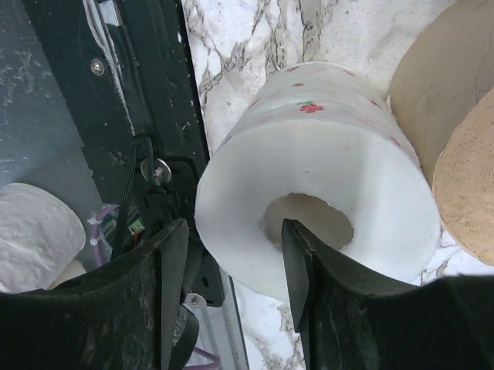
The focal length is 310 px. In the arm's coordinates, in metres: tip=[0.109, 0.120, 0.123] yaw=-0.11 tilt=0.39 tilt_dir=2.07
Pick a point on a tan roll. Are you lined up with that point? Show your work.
Tan roll: at (443, 77)
Spot straight below the gripper: (234, 223)
Error right in the picture ≈ 0.085 m
Error up in the picture ≈ 0.066 m
Picture right, in the arm's axes = (cos(yaw), sin(yaw)) = (cos(-0.11), sin(-0.11)) = (0.994, -0.110)
Picture up, in the arm's axes = (-sin(yaw), cos(yaw)) = (0.110, 0.994)
Move = error right × picture right + error up × picture up = 0.085 × (0.994, -0.110) + 0.066 × (0.110, 0.994) = (0.092, 0.056) m
New position = tip + move = (0.109, 0.120) + (0.092, 0.056) = (0.201, 0.176) m
Distance to move = √(0.092² + 0.056²) = 0.108 m
Lined up (within 0.02 m)? 0.108 ≥ 0.02, so no
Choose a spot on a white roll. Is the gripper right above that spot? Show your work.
White roll: at (318, 144)
Spot straight below the gripper: (234, 223)
Error right in the picture ≈ 0.034 m
Error up in the picture ≈ 0.047 m
Picture right, in the arm's axes = (cos(yaw), sin(yaw)) = (cos(-0.11), sin(-0.11)) = (0.994, -0.110)
Picture up, in the arm's axes = (-sin(yaw), cos(yaw)) = (0.110, 0.994)
Move = error right × picture right + error up × picture up = 0.034 × (0.994, -0.110) + 0.047 × (0.110, 0.994) = (0.039, 0.043) m
New position = tip + move = (0.109, 0.120) + (0.039, 0.043) = (0.148, 0.163) m
Distance to move = √(0.039² + 0.043²) = 0.058 m
Lined up (within 0.02 m)? 0.058 ≥ 0.02, so no
